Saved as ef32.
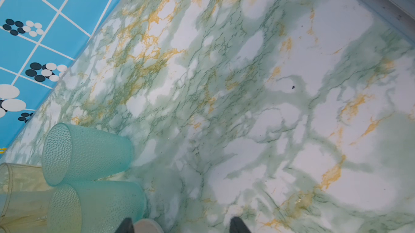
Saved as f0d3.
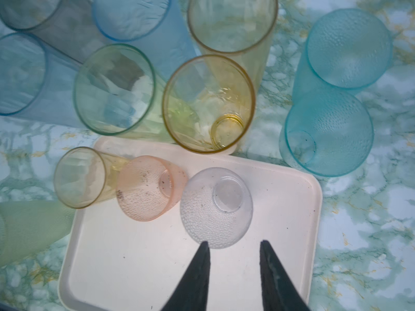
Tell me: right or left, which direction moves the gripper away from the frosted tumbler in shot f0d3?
right
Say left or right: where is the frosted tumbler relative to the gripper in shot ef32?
left
